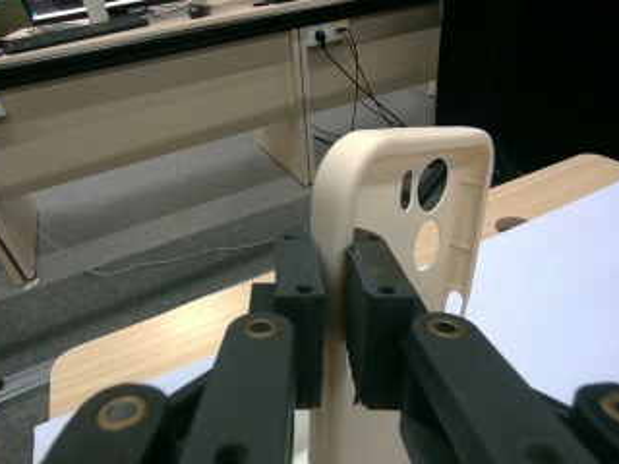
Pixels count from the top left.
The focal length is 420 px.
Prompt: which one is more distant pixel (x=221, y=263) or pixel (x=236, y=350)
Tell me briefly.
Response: Pixel (x=221, y=263), it's more distant.

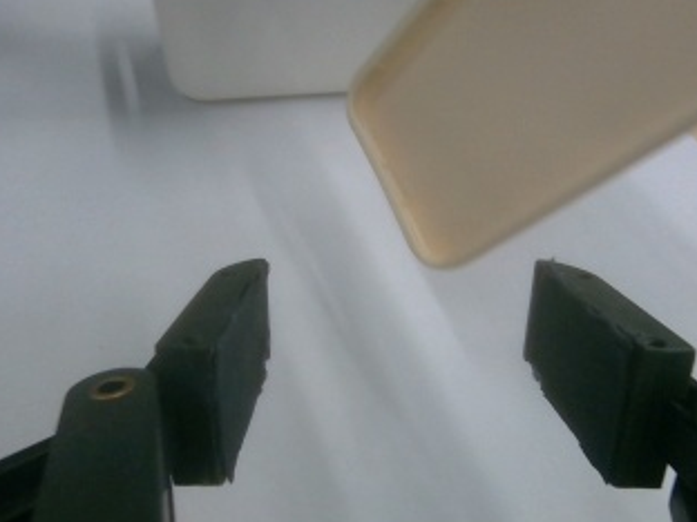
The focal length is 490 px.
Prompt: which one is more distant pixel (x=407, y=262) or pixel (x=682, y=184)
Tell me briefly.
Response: Pixel (x=682, y=184), it's more distant.

